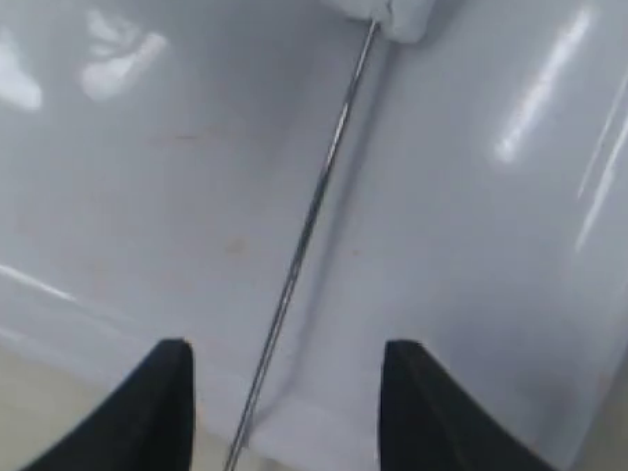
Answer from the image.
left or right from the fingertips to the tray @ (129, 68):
left
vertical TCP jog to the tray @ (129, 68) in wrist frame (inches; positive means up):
1.7
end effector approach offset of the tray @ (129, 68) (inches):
3.2
